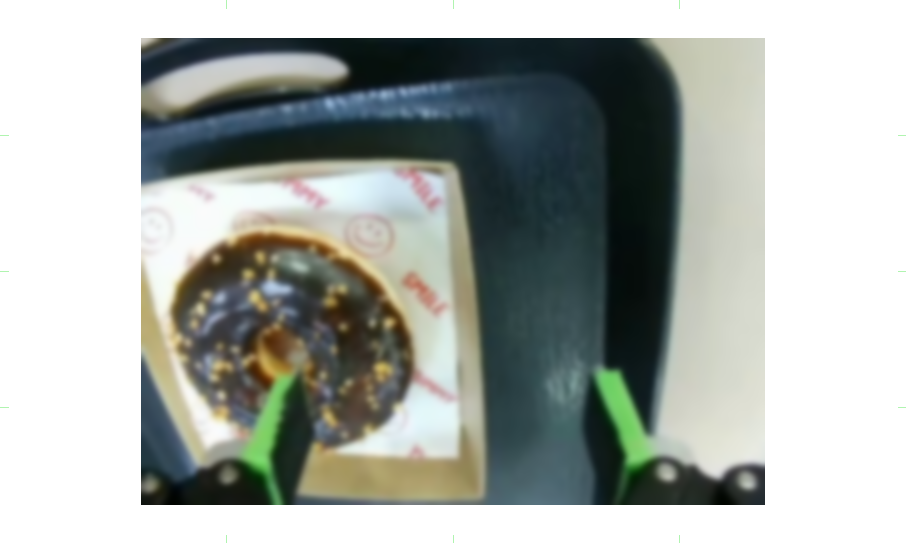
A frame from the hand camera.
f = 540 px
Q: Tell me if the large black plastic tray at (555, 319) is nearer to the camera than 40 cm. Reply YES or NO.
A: YES
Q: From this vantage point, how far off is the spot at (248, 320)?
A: From the viewpoint of this photo, the spot at (248, 320) is 17.4 cm away.
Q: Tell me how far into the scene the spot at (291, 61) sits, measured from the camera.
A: The estimated depth of the spot at (291, 61) from the camera is 16.6 cm.
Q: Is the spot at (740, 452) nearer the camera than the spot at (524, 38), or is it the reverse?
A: Checking the spot at (740, 452) against the spot at (524, 38), the one with less depth is the spot at (524, 38).
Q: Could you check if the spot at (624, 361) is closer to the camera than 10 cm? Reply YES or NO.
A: NO
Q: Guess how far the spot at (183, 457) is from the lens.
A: Relative to the camera, the spot at (183, 457) sits at a depth of 27.2 cm.
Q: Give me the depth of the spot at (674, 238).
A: The spot at (674, 238) is at a depth of 16.2 cm.
